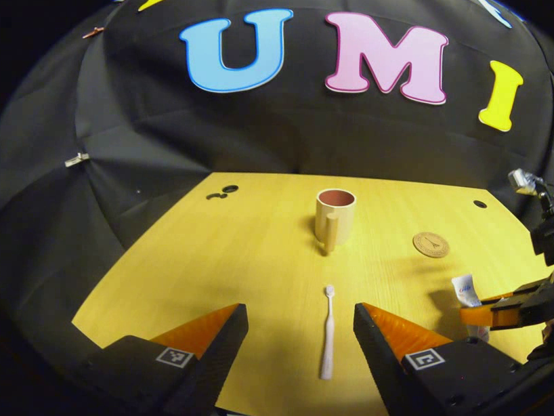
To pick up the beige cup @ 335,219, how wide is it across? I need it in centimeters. Looks like 7.0 centimeters.
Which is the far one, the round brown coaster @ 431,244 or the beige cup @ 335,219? The round brown coaster is further away.
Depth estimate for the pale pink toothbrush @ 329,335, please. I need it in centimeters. Roughly 24.7 centimeters.
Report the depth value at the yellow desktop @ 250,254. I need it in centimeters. Approximately 40.0 centimeters.
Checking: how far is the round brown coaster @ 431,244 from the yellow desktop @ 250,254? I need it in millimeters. Around 381 millimeters, point to point.
